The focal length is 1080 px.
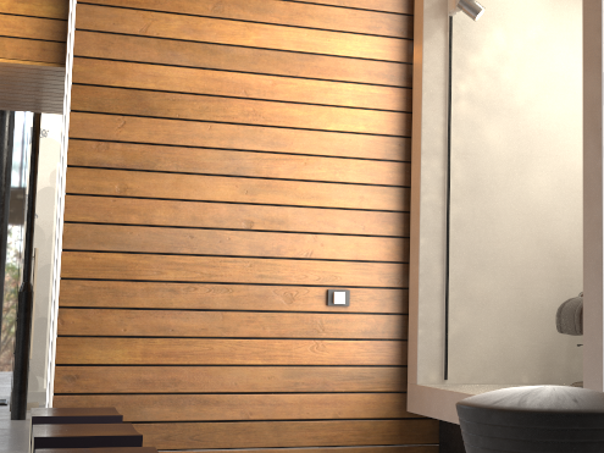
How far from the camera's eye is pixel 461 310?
18.1 ft

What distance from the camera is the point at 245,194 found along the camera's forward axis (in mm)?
5491

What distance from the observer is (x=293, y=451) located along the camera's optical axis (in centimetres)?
545

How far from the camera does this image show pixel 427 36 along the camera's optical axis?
5.60 m

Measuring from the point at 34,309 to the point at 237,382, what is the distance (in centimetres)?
409

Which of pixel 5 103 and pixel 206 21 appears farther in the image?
pixel 5 103

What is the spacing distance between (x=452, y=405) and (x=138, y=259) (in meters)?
1.66

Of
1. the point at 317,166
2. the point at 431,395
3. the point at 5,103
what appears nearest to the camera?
the point at 431,395

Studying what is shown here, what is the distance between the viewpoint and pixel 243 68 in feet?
18.2

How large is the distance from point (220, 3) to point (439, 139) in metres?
1.32

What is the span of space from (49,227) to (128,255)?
414cm

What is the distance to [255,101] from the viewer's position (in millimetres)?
5541

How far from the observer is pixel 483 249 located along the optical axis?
5587mm

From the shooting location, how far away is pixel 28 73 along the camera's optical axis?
264 inches

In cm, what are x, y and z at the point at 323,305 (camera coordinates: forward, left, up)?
(555, -11, -40)

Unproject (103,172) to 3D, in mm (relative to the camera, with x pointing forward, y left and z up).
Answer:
(5331, 952, 261)

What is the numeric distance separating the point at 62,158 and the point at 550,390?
13.7ft

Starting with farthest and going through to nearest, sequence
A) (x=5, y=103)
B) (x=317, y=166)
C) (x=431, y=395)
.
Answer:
(x=5, y=103) → (x=317, y=166) → (x=431, y=395)

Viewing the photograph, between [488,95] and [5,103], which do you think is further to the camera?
[5,103]

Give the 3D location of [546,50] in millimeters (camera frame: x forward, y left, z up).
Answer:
(5768, -1328, 958)

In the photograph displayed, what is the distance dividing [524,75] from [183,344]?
2.27 m

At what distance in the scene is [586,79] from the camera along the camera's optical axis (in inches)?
152
